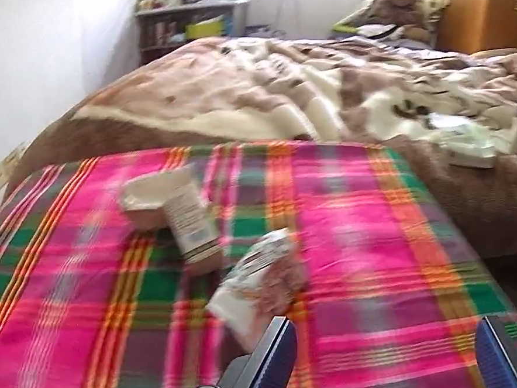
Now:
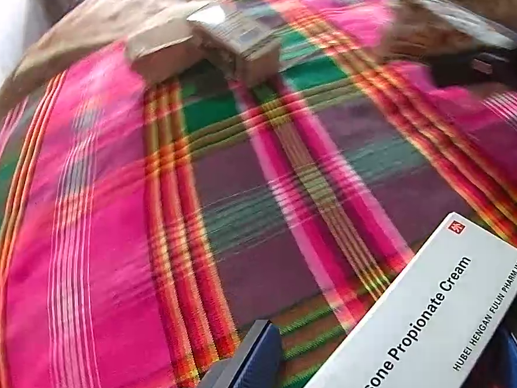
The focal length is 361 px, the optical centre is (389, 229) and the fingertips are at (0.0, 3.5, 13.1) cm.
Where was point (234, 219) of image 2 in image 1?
out of view
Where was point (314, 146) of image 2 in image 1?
[206, 361]
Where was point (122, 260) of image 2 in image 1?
[67, 378]
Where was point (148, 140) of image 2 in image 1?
[113, 289]
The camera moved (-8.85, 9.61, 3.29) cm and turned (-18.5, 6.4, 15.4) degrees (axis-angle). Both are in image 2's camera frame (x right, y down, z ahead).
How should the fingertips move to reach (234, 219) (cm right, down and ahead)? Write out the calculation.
In image 1: out of view, so can't triangulate
Estimated depth ≈ 15.2 cm
Right of the camera ≈ -7.0 cm
Down from the camera ≈ -0.4 cm
Offset = (right, down, depth) - fingertips = (-7.0, -0.4, 15.2) - (0.0, 3.5, 13.1) = (-7.0, -3.9, 2.1) cm
If I closed now, would that point be between the fingertips? no
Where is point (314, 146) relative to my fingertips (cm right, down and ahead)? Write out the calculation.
In image 1: (206, 361)
Lens distortion: too large to triangulate
Estimated depth ≈ 18.3 cm
Right of the camera ≈ -3.9 cm
Down from the camera ≈ -4.4 cm
Offset = (right, down, depth) - fingertips = (-3.9, -4.4, 18.3) - (0.0, 3.5, 13.1) = (-3.9, -7.9, 5.2) cm
If I closed now, would that point be between the fingertips? no
